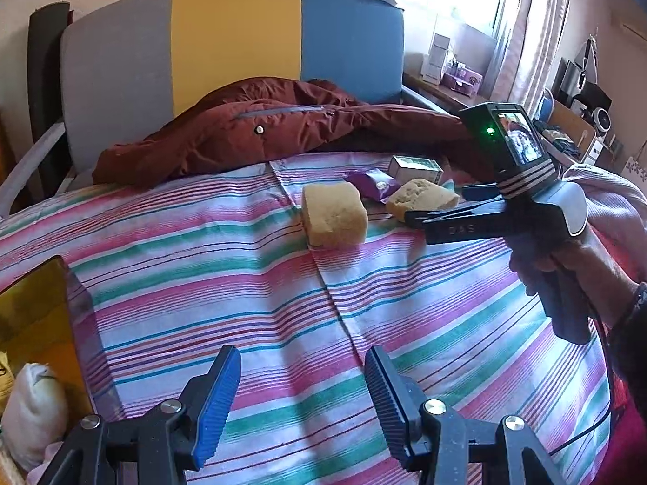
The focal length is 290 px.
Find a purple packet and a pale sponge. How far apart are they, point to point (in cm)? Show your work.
Purple packet: at (374, 183), depth ≈ 30.5 cm
Pale sponge: at (335, 217), depth ≈ 24.6 cm
Gap in the image plane ≈ 7.4 cm
Depth gap = 30.5 − 24.6 = 5.9 cm
Distance = √(gap in the image plane² + depth gap²) = √(7.4² + 5.9²) = 9.5 cm
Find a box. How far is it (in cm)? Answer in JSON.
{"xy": [405, 169], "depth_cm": 33.3}
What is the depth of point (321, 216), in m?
0.244
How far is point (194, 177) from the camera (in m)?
0.315
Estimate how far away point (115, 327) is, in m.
0.194
